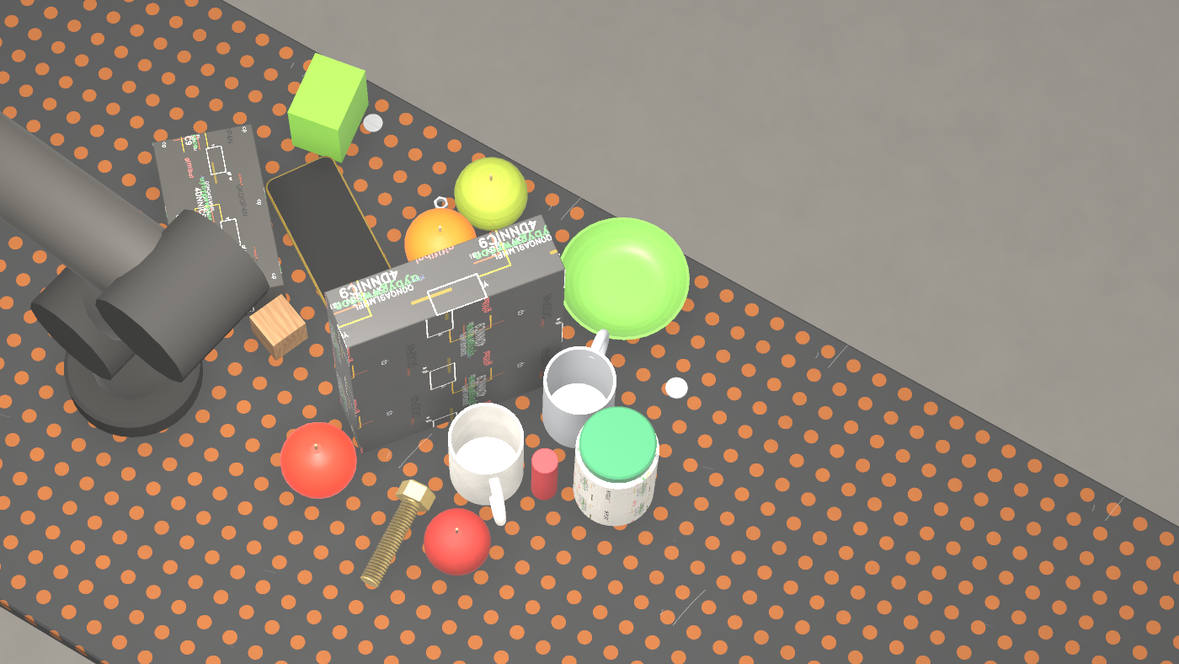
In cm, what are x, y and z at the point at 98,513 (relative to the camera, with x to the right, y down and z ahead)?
(-47.4, 17.5, 291.5)

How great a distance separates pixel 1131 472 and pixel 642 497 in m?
1.083

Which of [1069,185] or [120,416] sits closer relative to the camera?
[120,416]

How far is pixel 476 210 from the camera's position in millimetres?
2984

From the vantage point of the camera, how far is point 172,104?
10.098ft

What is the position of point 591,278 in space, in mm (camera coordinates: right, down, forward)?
(2, -53, 3014)

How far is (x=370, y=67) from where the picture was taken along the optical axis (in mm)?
3934

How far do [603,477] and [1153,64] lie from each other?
1.455 m

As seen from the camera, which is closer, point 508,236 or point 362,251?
point 508,236

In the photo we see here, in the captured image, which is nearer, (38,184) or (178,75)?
(38,184)

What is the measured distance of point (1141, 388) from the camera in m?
3.796

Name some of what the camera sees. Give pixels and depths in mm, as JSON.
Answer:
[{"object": "bolt", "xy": [397, 528], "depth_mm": 2892}, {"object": "box", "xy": [447, 332], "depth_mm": 2742}]

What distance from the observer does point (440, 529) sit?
2859mm

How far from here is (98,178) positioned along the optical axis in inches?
119.90

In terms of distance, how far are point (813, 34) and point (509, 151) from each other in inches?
17.07

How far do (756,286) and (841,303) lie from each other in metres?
0.110

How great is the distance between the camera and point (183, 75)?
3.090 m

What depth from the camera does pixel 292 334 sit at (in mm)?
2951
